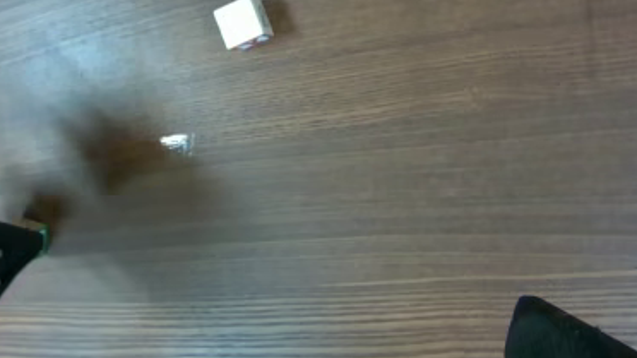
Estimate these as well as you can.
Query: Distance from the end of the fingers to the cube @ column 242, row 17, please. Tell me briefly.
Result: The gap from the gripper tips to the cube @ column 242, row 17 is around 32.7 centimetres.
